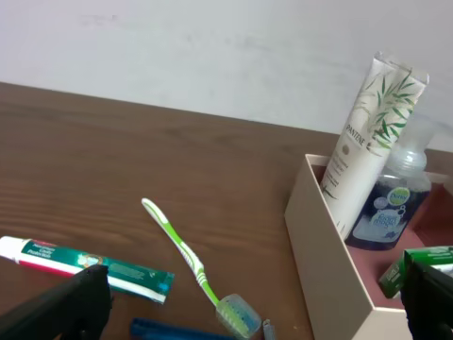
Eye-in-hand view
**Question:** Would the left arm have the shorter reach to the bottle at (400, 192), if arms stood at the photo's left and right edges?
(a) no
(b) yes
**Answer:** (a) no

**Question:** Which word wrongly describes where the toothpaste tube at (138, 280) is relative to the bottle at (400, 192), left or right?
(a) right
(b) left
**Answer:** (a) right

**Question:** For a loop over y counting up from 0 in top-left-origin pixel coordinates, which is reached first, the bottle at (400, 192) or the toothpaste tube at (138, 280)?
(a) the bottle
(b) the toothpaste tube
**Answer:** (a) the bottle

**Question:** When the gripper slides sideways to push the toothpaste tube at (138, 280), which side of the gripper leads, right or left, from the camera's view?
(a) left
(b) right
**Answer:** (a) left

